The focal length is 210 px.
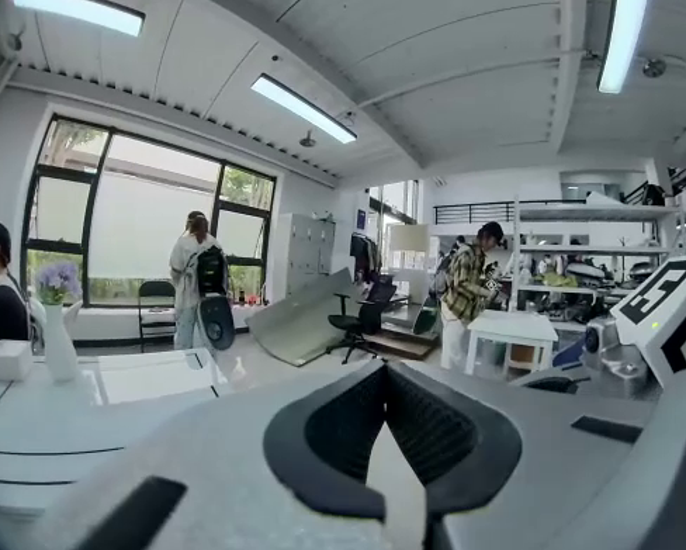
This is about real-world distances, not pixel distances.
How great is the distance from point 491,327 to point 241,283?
3.481 metres

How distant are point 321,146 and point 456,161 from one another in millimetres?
2056

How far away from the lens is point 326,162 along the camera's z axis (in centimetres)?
347.9

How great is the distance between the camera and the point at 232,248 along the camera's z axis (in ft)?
10.707

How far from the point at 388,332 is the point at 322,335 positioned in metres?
0.962

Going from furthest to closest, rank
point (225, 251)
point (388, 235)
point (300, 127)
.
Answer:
point (388, 235) > point (225, 251) > point (300, 127)

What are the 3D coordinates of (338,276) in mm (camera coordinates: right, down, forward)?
(-89, 26, 3761)

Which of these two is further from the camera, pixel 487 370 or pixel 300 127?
pixel 300 127

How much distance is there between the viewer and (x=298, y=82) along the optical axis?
1.618 metres

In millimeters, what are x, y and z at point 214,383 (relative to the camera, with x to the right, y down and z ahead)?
(-383, 318, 568)

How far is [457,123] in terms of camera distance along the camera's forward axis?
186.4 centimetres

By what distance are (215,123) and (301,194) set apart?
1809mm

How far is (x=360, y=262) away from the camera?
4.351m

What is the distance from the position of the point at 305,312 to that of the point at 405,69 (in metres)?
3.134

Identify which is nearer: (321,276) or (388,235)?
(321,276)

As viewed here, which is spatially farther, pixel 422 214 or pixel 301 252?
pixel 422 214

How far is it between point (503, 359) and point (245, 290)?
3919 mm

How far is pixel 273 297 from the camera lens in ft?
11.195

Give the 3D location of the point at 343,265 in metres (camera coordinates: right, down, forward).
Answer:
(0.009, -0.184, 4.012)

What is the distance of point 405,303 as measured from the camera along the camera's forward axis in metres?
4.683

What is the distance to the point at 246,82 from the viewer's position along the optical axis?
5.287 feet

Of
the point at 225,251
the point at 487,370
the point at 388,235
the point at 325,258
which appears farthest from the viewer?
the point at 388,235

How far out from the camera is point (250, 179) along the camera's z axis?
129.35 inches
